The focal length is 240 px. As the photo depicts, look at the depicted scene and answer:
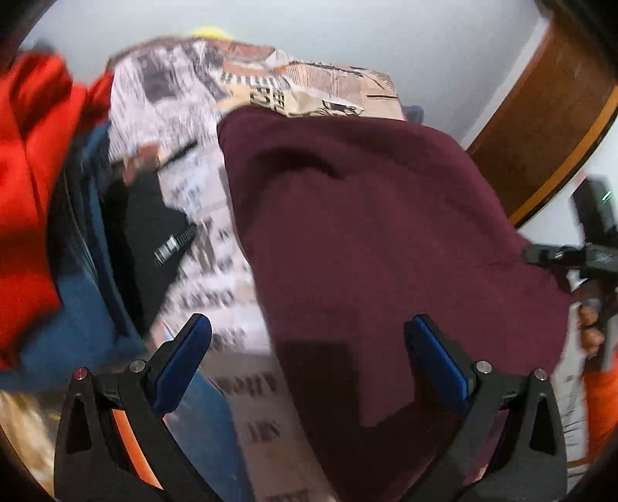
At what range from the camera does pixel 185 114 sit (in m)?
0.30

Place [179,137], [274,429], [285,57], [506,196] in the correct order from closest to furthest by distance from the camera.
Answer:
[274,429], [179,137], [285,57], [506,196]

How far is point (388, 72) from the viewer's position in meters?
1.10

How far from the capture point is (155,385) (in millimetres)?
54

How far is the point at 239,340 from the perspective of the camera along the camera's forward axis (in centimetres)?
14.2

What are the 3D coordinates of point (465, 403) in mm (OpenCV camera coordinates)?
(48, 48, 50)

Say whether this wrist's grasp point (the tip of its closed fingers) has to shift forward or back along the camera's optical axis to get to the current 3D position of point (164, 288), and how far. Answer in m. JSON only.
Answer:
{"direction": "forward", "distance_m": 0.027}

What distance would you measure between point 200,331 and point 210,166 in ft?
0.53

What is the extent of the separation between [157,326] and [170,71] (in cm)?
46.2

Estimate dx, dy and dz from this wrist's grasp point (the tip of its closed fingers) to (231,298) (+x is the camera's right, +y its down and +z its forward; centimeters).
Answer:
(-5.5, 0.0, 2.7)

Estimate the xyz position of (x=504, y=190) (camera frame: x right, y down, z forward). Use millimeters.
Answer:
(1532, -464, 1370)

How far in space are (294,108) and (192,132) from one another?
0.26 metres

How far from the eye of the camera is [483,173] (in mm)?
1546

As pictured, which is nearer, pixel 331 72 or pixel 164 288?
pixel 164 288

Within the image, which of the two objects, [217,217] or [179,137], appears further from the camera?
[179,137]

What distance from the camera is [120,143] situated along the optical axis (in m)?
0.24

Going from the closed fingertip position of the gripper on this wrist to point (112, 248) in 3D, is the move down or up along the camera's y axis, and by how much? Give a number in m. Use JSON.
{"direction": "up", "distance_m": 0.035}

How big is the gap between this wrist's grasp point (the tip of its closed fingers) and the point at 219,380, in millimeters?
74

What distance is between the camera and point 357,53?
97.6cm

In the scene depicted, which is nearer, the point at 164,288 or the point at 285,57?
the point at 164,288

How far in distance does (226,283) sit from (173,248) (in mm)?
59

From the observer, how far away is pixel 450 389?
0.200 ft

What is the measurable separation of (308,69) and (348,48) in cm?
87.3

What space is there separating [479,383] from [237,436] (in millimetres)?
131

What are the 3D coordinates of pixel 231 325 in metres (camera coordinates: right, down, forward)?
(-0.053, 0.051, 0.147)

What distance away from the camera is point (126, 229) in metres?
0.16

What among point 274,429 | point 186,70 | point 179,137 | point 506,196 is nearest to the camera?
point 274,429
